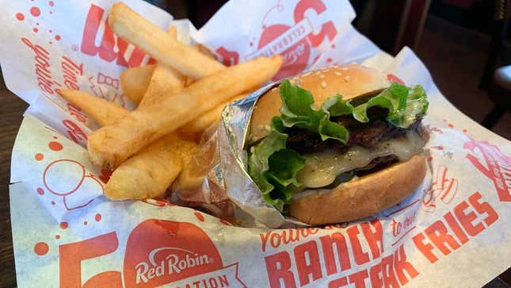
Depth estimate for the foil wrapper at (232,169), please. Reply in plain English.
It's about 13.8 in away.
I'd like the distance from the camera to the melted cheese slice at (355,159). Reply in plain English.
About 13.7 in from the camera.
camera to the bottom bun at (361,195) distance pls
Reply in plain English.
Close to 13.7 in.
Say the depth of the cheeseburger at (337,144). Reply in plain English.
Roughly 13.7 in.
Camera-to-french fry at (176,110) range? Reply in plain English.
That's 14.9 in.
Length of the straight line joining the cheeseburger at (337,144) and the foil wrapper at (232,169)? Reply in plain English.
Around 2.4 in, point to point.
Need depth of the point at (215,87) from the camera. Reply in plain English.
About 15.6 in.
